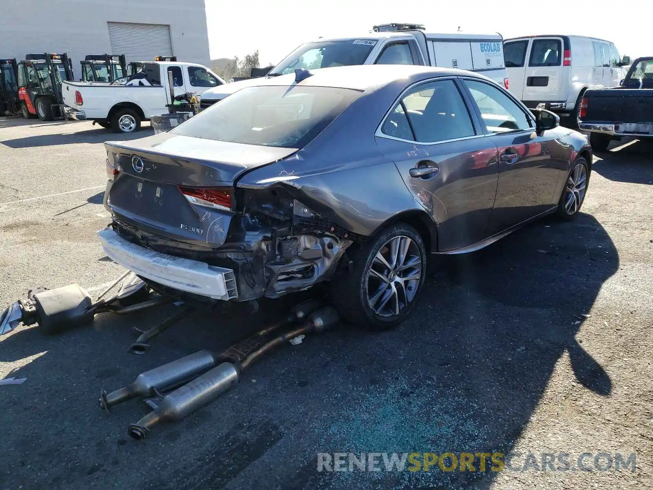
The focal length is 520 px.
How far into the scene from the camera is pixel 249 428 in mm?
2693

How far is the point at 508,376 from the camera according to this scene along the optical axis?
10.2 ft

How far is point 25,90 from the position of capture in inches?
811

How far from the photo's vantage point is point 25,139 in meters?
14.9

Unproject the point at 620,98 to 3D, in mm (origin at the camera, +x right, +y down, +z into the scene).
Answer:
(5059, -2521, 8914)

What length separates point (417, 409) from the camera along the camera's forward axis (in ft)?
9.30

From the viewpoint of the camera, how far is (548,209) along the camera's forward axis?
5316 millimetres

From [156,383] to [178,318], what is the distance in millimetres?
865

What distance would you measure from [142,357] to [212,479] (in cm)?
123

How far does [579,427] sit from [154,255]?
8.42 feet

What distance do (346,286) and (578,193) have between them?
3856mm

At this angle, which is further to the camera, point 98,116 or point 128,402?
point 98,116

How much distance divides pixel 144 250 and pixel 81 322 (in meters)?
0.91

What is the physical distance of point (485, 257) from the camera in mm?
5074

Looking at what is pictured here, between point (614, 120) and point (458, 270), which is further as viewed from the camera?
point (614, 120)

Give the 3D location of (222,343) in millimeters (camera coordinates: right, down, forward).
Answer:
(-705, 669, 3520)

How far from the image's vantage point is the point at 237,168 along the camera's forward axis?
2.84m

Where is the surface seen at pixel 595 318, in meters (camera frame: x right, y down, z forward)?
(1.97, 0.54, 3.80)

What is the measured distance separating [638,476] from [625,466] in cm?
7

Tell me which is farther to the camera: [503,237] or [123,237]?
[503,237]

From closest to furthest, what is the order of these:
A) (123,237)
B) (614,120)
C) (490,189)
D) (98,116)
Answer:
1. (123,237)
2. (490,189)
3. (614,120)
4. (98,116)

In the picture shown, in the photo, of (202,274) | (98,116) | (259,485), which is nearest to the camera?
(259,485)

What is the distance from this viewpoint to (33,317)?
360 cm
